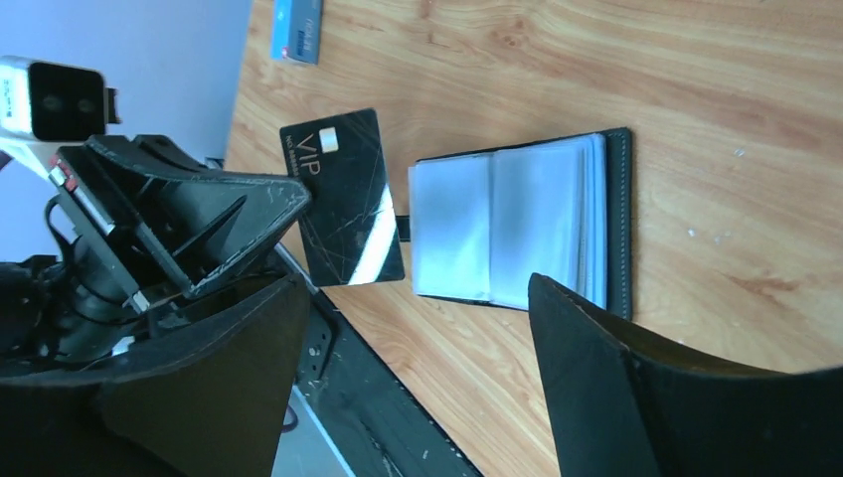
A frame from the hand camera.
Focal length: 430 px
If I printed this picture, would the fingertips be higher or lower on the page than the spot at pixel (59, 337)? higher
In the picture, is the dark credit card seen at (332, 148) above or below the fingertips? above
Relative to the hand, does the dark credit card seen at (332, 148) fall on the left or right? left
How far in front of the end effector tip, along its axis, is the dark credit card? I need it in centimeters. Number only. 8.5
